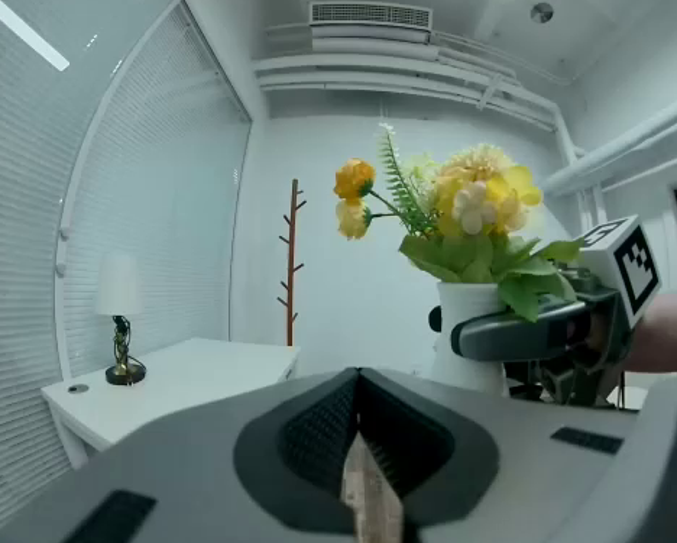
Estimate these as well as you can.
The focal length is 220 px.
**Question:** Find the thin brown coat stand and give the pixel.
**Answer:** (292, 267)

**Question:** Check whether the distance from the camera to the spot at (245, 116) exceeds 100 centimetres. True or false?
**Answer:** True.

**Question:** I'd like to know which is nearer the camera: the spot at (194, 220) or the vase.
**Answer:** vase

**Question:** What is the depth value of the spot at (233, 84)? I need it in centimetres. Round it. Leave out the unit.
**Answer:** 116

